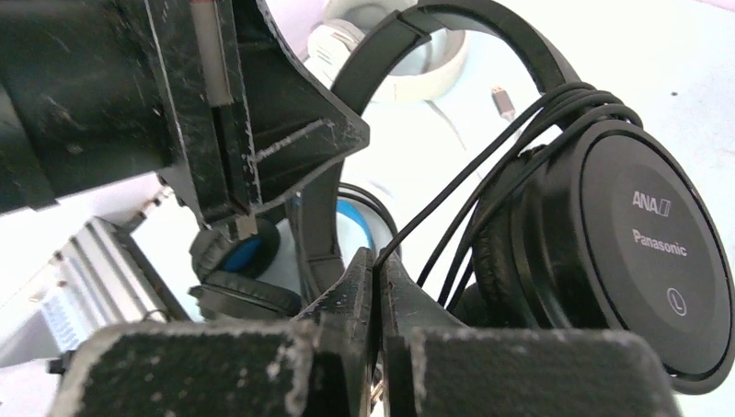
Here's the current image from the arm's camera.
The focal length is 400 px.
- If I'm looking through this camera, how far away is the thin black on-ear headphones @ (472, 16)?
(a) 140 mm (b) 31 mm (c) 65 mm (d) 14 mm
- a
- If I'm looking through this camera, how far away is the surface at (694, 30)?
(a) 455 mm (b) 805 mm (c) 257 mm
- a
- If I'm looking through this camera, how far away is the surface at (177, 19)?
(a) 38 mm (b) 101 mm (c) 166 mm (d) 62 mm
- b
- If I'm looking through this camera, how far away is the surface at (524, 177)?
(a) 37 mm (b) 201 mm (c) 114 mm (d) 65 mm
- c
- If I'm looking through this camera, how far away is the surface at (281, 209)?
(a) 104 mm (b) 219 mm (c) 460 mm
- c
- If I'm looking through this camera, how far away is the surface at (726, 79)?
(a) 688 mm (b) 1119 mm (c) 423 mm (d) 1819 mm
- c
